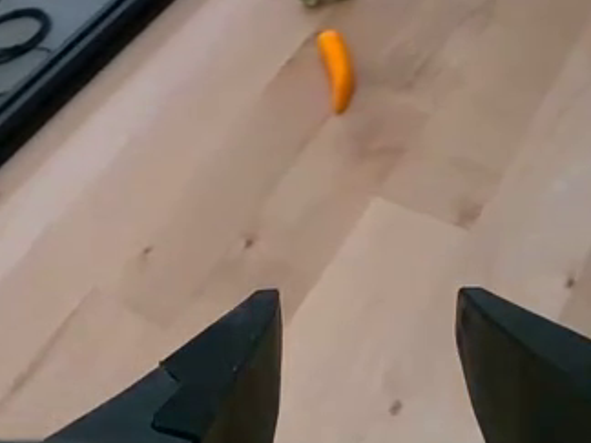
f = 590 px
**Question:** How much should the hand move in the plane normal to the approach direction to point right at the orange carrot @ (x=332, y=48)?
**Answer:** Right by 0.1 centimetres, up by 3.4 centimetres.

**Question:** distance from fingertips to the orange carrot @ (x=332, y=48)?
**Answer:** 23.9 centimetres.

